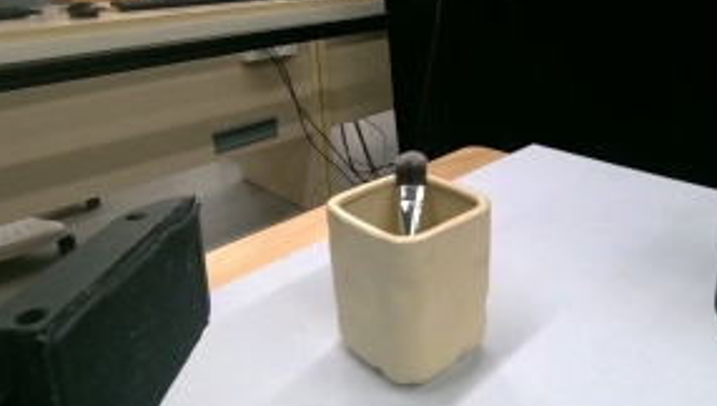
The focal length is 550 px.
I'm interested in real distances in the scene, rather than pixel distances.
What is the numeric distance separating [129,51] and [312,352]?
2.816 ft

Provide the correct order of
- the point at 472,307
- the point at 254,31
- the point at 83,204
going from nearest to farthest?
the point at 472,307 → the point at 254,31 → the point at 83,204

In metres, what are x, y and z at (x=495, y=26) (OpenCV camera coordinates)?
(0.380, -0.491, 1.468)

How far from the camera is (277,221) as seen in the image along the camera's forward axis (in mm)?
1926

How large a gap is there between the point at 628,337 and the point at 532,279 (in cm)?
8.9

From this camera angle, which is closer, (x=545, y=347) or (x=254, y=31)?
(x=545, y=347)

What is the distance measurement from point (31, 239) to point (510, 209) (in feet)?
5.234

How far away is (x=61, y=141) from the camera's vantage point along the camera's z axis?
1310 mm

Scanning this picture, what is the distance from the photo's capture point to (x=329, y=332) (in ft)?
1.293

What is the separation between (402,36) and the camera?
57.08 inches

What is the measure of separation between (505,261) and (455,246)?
0.172m

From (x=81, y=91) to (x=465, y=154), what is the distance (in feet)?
3.192

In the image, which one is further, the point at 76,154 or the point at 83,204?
the point at 83,204

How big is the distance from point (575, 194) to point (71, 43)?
113.2 cm

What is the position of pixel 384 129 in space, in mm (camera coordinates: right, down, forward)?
(103, -279, 2043)

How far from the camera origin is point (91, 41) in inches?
48.67

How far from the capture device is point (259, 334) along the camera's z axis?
399mm

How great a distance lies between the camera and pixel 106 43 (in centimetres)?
124.5

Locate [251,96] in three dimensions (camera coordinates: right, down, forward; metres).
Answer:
(-0.301, -0.305, 1.575)

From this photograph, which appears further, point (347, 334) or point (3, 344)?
point (347, 334)

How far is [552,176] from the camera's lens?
24.36 inches

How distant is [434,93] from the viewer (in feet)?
5.054

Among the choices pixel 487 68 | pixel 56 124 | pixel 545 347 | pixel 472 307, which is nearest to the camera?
pixel 472 307
